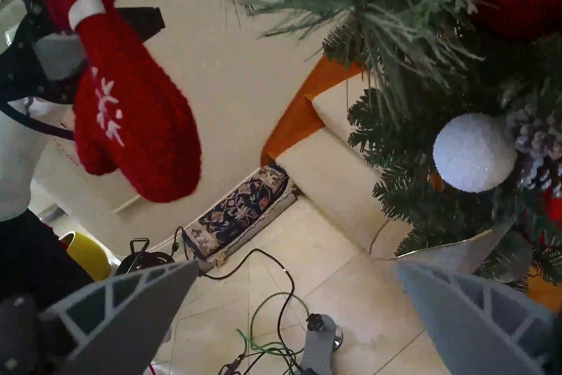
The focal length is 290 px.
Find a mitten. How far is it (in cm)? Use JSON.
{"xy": [135, 124], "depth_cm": 10.9}
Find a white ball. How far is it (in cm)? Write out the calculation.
Position in the image: (475, 155)
Edge pixels: (458, 116), (488, 189)
Size in the image = sqrt((488 - 458)^2 + (189 - 116)^2) = 79 px
Actual size ≈ 6.6 cm
Depth = focal length * actual size / size in the image = 290 * 6.6 / 79 = 24.2 cm
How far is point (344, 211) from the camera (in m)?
1.265
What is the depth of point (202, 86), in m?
1.420
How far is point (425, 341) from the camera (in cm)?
87.9
